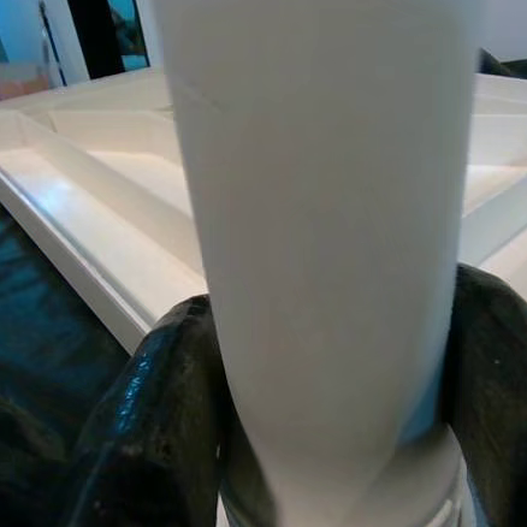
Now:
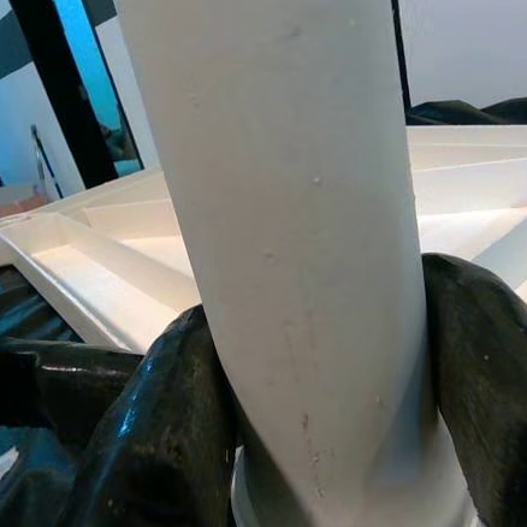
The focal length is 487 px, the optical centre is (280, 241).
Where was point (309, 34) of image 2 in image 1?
out of view
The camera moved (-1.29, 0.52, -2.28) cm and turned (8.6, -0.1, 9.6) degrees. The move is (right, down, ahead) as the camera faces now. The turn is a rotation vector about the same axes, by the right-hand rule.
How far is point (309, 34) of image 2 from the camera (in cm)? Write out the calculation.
Match in image 1: out of view, so can't triangulate
Depth by eye ≈ 5.9 cm
